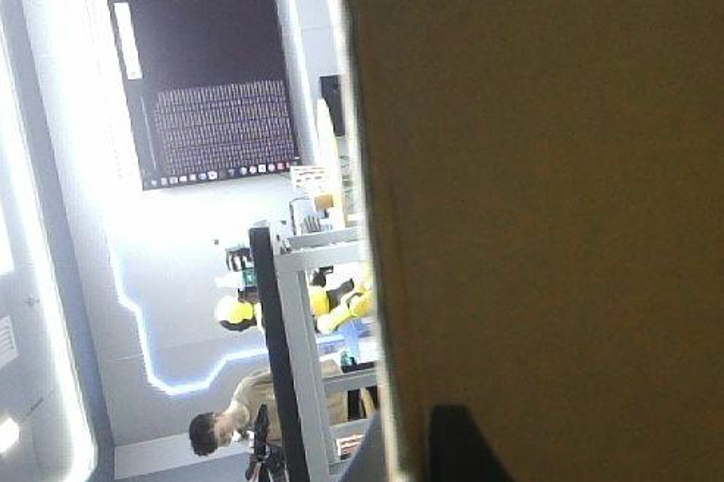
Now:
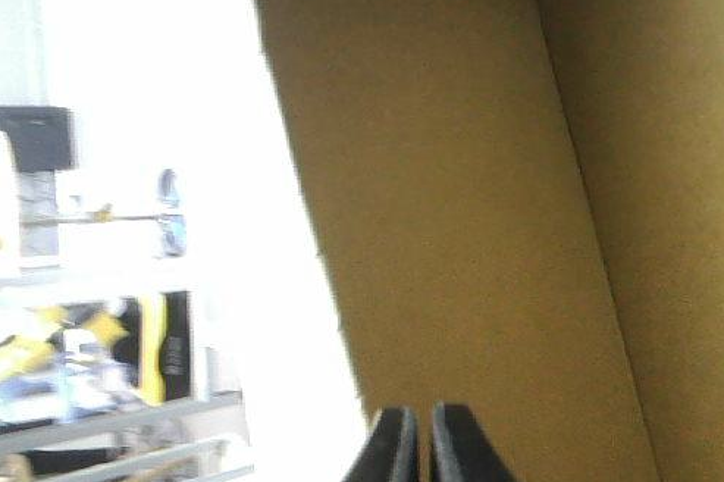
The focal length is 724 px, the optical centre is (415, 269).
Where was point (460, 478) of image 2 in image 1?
on the gripper
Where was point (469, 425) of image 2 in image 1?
on the gripper
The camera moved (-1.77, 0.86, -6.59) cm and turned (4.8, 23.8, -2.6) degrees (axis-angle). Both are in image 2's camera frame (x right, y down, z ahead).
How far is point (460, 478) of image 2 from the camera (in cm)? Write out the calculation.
Same point in image 1: it moves with the camera, so can't triangulate
Depth ≈ 9.1 cm
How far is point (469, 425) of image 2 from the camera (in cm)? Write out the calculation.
Same point in image 1: it moves with the camera, so can't triangulate
Depth ≈ 10.7 cm
